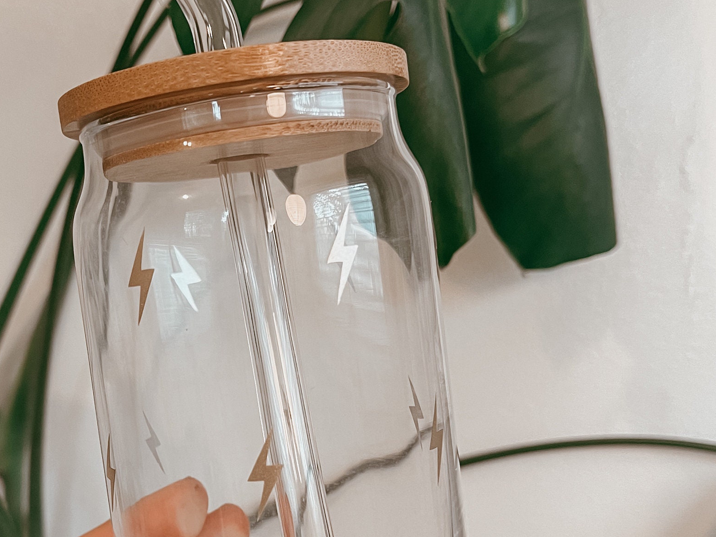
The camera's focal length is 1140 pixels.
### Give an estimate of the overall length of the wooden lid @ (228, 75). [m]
I make the wooden lid @ (228, 75) about 0.063m.

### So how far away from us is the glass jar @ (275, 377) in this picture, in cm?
About 24.8cm from the camera.

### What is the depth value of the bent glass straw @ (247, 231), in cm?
I'd say 23.8cm.

